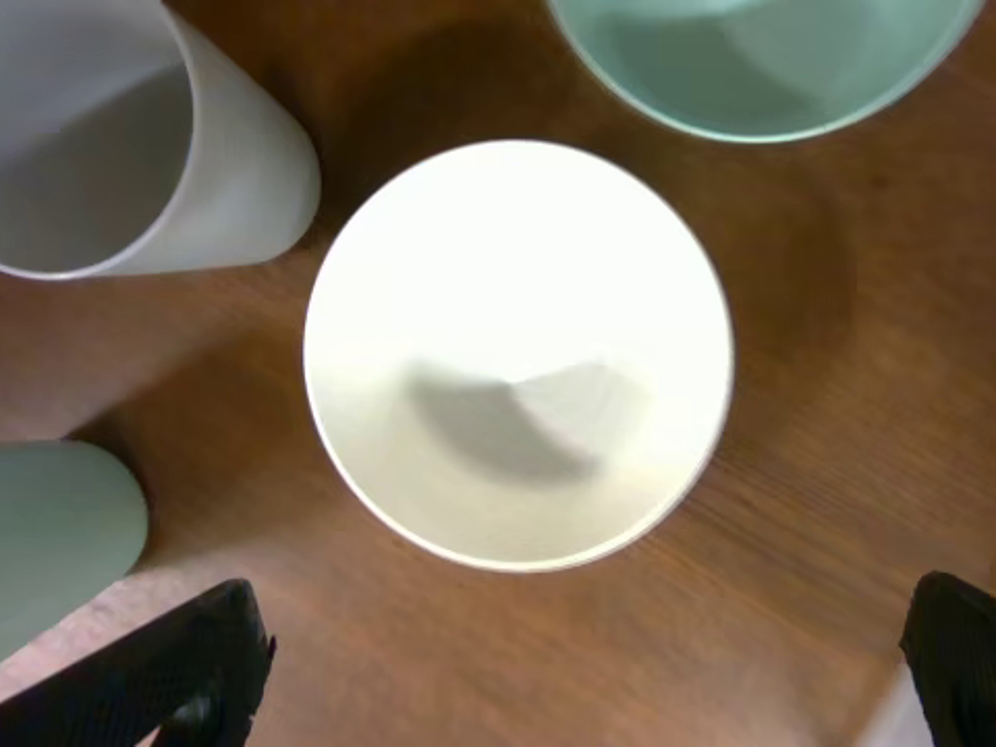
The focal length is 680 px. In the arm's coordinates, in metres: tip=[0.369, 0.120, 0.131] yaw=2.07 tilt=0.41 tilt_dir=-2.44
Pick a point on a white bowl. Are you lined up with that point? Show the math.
White bowl: at (519, 349)
Spot straight below the gripper: (624, 463)
Offset right in the picture ≈ -0.038 m
Offset up in the picture ≈ 0.035 m
Picture right, in the arm's axes = (cos(yaw), sin(yaw)) = (cos(2.07), sin(2.07)) = (-0.479, 0.878)
Picture up, in the arm's axes = (-sin(yaw), cos(yaw)) = (-0.878, -0.479)
Move = offset right × picture right + offset up × picture up = -0.038 × (-0.479, 0.878) + 0.035 × (-0.878, -0.479) = (-0.013, -0.050) m
New position = tip + move = (0.369, 0.120) + (-0.013, -0.050) = (0.356, 0.070) m
Distance to move = √((-0.013)² + (-0.050)²) = 0.052 m
Lined up (within 0.02 m)? 0.052 ≥ 0.02, so no
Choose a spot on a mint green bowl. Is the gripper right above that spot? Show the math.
Mint green bowl: at (745, 71)
Spot straight below the gripper: (624, 463)
Offset right in the picture ≈ 0.039 m
Offset up in the picture ≈ 0.127 m
Picture right, in the arm's axes = (cos(yaw), sin(yaw)) = (cos(2.07), sin(2.07)) = (-0.479, 0.878)
Picture up, in the arm's axes = (-sin(yaw), cos(yaw)) = (-0.878, -0.479)
Move = offset right × picture right + offset up × picture up = 0.039 × (-0.479, 0.878) + 0.127 × (-0.878, -0.479) = (-0.130, -0.027) m
New position = tip + move = (0.369, 0.120) + (-0.130, -0.027) = (0.239, 0.093) m
Distance to move = √((-0.130)² + (-0.027)²) = 0.133 m
Lined up (within 0.02 m)? 0.133 ≥ 0.02, so no
